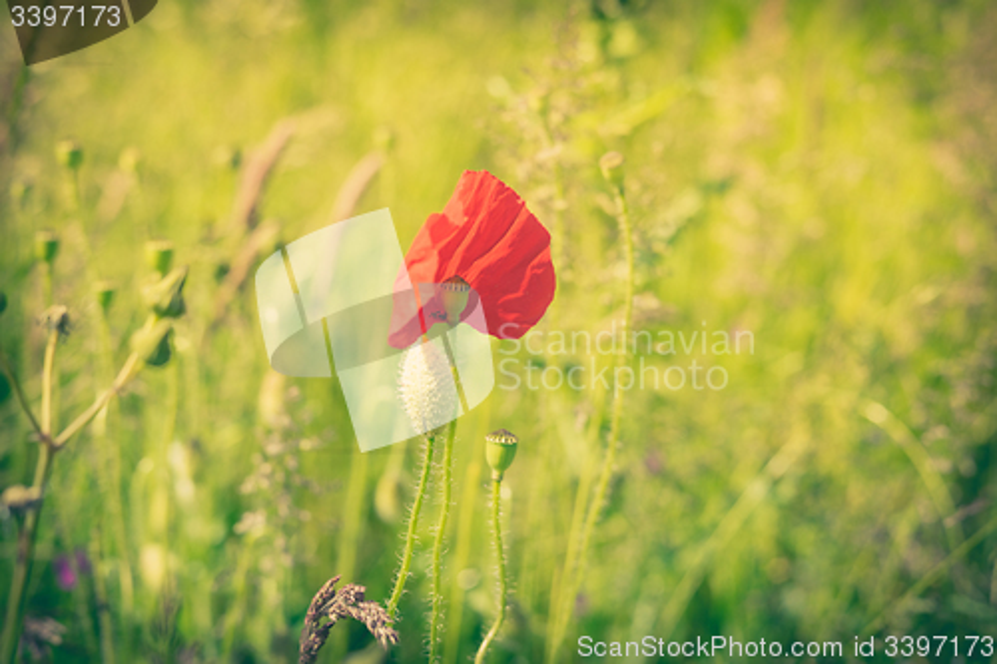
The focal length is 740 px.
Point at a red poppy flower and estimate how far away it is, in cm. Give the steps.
Pixel: (481, 262)
Endpoints: (401, 347), (525, 204)
Size in the image = √((525 − 401)² + (347 − 204)²) = 189 px
Physical size ≈ 5.3 cm
Depth = focal length × physical size / size in the image = 740 × 5.3 / 189 = 20.8 cm
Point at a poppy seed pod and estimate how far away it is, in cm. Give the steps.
Pixel: (427, 387)
Endpoints: (421, 343), (433, 429)
Size in the image = √((433 − 421)² + (429 − 343)²) = 87 px
Physical size ≈ 2.4 cm
Depth = focal length × physical size / size in the image = 740 × 2.4 / 87 = 20.4 cm
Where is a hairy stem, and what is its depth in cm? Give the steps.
Pixel: (439, 543)
Endpoints: (431, 663), (455, 419)
Size in the image = √((455 − 431)² + (663 − 419)²) = 245 px
Physical size ≈ 7.1 cm
Depth = focal length × physical size / size in the image = 740 × 7.1 / 245 = 21.4 cm
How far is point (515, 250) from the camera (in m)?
0.209
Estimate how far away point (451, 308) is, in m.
0.209
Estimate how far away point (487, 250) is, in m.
0.207
